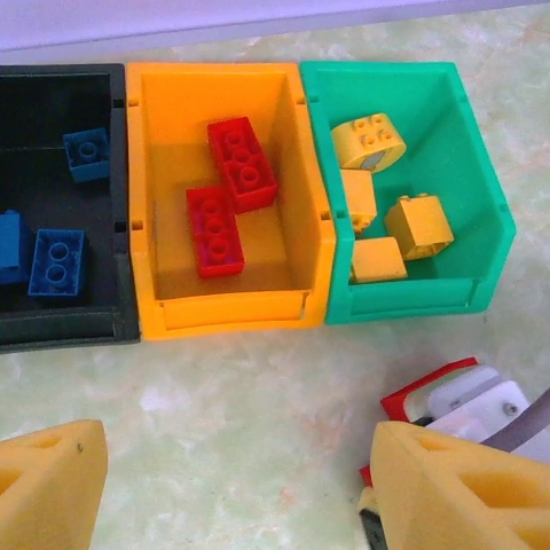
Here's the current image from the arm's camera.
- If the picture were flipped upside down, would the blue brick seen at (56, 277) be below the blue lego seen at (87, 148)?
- no
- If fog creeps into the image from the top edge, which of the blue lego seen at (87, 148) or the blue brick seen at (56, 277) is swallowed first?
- the blue lego
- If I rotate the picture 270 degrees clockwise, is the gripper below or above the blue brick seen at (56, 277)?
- above
